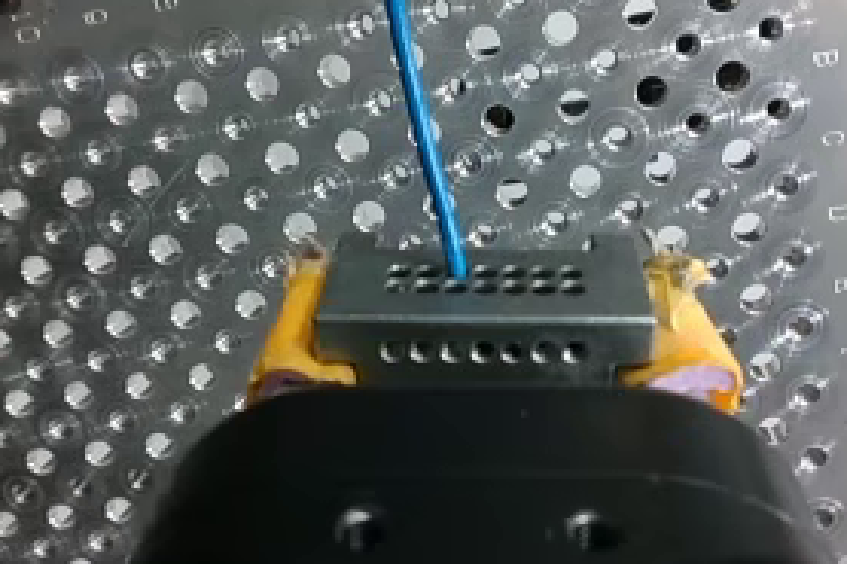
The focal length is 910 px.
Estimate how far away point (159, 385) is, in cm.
28.1
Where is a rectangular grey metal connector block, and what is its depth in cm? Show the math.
Pixel: (543, 324)
Opposite edges: (318, 310), (650, 310)
Size in pixels = 650 - 318 = 332 px
Actual size ≈ 4.1 cm
Distance from the camera = focal length · actual size / size in pixels = 910 · 4.1 / 332 = 11.2 cm
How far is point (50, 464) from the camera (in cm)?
28.7
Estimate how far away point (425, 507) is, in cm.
7.5
